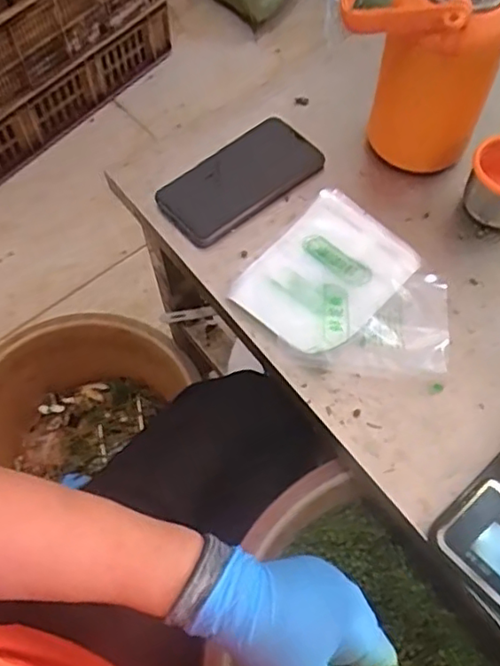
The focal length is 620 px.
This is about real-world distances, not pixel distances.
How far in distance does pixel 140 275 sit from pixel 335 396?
69.5 cm

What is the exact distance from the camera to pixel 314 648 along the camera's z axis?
0.346m

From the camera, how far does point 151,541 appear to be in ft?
1.197

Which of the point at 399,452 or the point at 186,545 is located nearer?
the point at 186,545

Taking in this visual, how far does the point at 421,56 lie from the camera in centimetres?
51.0

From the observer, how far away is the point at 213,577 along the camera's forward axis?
1.159ft

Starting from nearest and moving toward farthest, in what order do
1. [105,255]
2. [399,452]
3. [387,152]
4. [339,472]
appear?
1. [399,452]
2. [339,472]
3. [387,152]
4. [105,255]

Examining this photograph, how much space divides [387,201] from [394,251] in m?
0.067

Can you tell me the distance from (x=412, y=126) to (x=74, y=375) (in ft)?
2.064

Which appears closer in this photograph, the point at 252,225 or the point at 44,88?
the point at 252,225

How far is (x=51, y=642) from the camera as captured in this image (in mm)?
408

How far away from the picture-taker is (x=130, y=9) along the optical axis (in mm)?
1291

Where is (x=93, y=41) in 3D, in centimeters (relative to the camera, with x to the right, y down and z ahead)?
(-30.5, -56.7, 126.1)

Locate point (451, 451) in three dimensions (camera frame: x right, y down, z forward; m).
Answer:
(0.154, 0.090, 0.467)

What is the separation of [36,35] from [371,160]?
0.809 meters

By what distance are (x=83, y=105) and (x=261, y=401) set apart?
3.235 ft

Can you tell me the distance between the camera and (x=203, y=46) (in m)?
1.503

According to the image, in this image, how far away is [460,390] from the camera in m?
0.495

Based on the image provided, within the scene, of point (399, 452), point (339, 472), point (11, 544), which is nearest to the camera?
point (11, 544)

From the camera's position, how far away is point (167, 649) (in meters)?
0.478

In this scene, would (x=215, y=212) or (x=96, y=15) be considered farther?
(x=96, y=15)

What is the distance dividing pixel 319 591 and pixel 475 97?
426mm

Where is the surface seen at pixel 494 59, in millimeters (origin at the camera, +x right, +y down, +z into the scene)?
(197, -219, 515)
